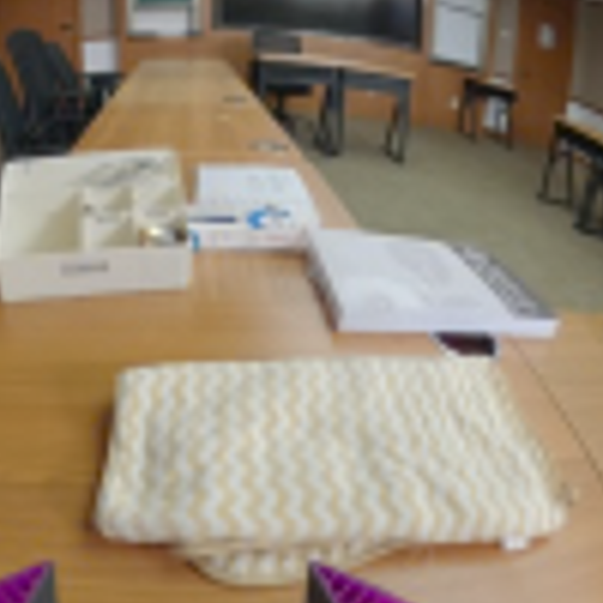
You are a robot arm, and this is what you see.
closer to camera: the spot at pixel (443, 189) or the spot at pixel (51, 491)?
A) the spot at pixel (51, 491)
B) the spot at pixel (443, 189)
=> A
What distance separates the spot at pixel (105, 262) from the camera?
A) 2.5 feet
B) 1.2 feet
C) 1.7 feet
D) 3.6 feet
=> C
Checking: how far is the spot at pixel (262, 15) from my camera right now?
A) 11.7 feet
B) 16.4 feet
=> B
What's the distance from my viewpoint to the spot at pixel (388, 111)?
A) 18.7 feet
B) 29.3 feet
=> A
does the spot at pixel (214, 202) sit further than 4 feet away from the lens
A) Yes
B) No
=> B
